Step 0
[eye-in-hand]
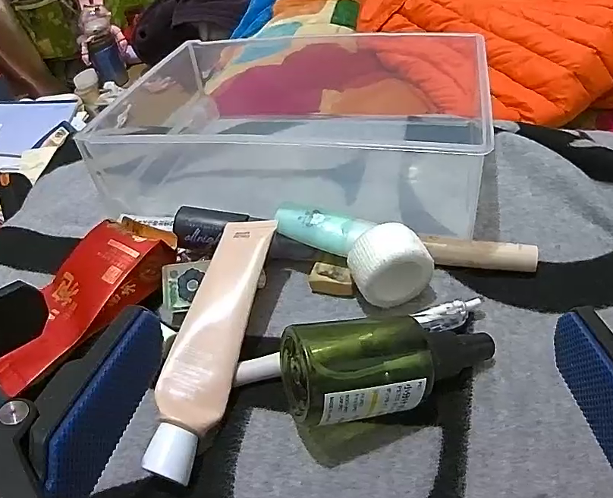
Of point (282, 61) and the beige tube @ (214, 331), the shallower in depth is the beige tube @ (214, 331).
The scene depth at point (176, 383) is twenty centimetres.
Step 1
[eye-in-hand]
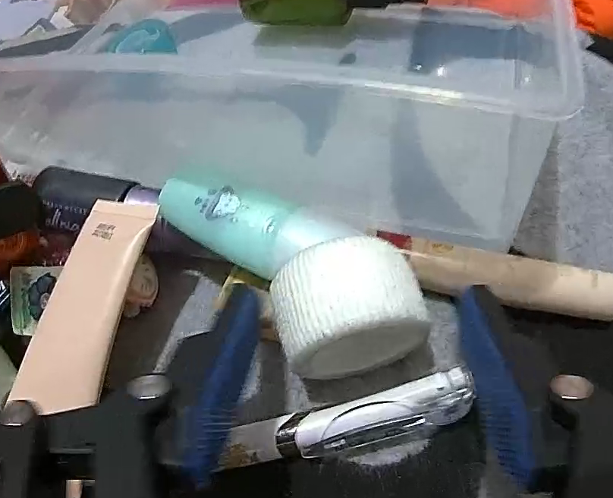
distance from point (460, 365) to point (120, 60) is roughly thirteen centimetres
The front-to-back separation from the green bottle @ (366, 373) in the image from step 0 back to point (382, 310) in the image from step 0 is seven centimetres.
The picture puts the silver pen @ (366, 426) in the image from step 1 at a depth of twelve centimetres.
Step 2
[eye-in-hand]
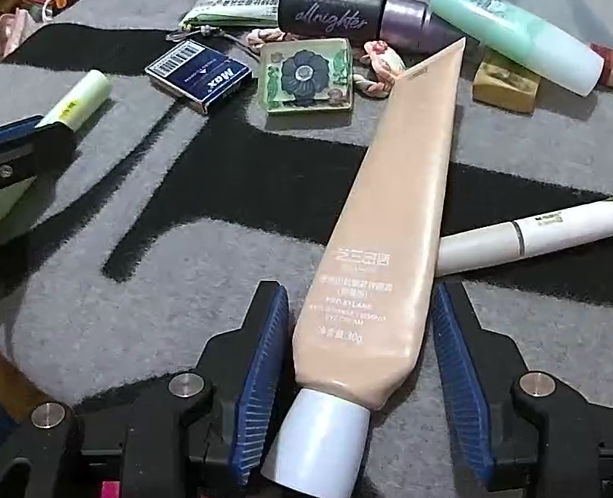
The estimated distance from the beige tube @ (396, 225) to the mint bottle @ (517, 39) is nine centimetres.
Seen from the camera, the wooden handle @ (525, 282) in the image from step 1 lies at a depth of thirteen centimetres.
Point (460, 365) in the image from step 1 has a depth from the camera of thirteen centimetres.
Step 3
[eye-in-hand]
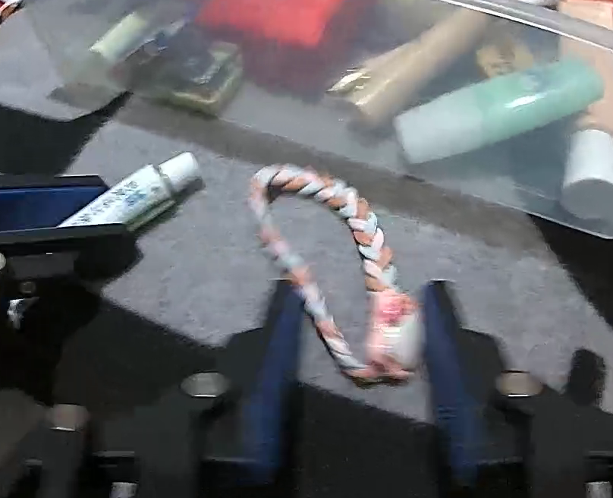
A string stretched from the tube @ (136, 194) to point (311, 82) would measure seven centimetres.
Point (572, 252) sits thirteen centimetres from the camera.
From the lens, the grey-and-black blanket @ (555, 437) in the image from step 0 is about seventeen centimetres away.
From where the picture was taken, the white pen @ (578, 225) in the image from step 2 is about twelve centimetres away.
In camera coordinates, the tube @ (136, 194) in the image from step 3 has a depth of fifteen centimetres.
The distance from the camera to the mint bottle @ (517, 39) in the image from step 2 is fourteen centimetres.
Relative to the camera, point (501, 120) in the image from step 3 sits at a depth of eleven centimetres.
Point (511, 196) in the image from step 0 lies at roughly twenty-nine centimetres from the camera.
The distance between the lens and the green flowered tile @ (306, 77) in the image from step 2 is seventeen centimetres.
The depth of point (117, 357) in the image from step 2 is fourteen centimetres.
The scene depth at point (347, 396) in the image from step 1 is thirteen centimetres.
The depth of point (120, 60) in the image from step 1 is twelve centimetres.
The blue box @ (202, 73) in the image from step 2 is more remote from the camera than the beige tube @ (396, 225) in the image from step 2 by seven centimetres.
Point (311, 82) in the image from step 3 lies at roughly thirteen centimetres from the camera.
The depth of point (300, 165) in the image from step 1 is thirteen centimetres.
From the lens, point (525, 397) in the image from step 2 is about seven centimetres away.
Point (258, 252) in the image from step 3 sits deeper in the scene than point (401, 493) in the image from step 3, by four centimetres.
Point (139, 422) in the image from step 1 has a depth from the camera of seven centimetres.
